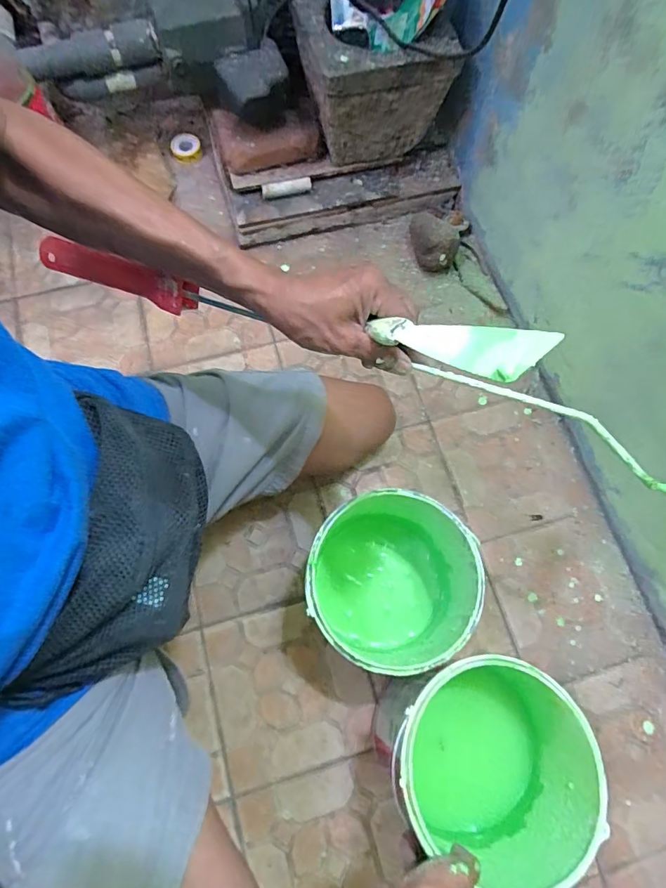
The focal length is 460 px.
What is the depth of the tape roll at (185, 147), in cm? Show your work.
Edge pixels: (169, 147), (201, 147)
True size ≈ 6.0 cm
Size in the image = 201 − 169 = 32 px
Distance = focal length × true size / size in the image = 460 × 6.0 / 32 = 86.2 cm
